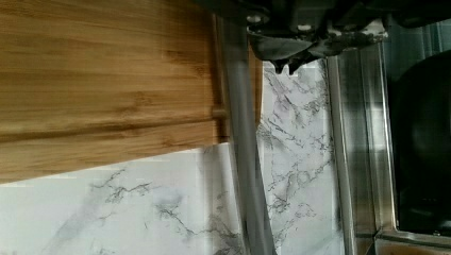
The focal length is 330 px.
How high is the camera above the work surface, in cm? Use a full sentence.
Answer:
The camera is 16.1 cm above the work surface.
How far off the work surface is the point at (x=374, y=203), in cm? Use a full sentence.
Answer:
Measured up from the work surface, the point at (x=374, y=203) is at 3.5 cm.
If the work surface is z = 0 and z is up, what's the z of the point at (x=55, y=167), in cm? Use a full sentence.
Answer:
Measured up from the work surface, the point at (x=55, y=167) is at 1.9 cm.
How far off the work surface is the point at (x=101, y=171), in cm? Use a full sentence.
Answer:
The point at (x=101, y=171) is 0.0 cm above the work surface.
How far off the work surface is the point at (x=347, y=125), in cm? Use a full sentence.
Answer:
Measured up from the work surface, the point at (x=347, y=125) is at 2.3 cm.
